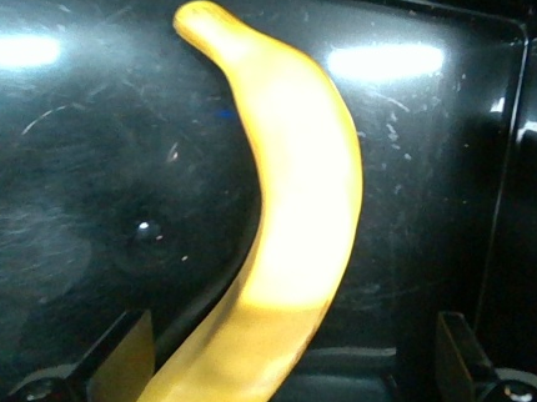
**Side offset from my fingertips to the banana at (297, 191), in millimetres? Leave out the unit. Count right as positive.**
1

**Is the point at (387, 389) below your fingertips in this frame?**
yes

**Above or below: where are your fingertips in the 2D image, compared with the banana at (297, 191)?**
below

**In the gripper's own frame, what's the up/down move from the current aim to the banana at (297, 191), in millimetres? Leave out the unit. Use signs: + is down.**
-51

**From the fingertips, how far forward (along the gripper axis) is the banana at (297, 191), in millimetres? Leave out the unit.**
7

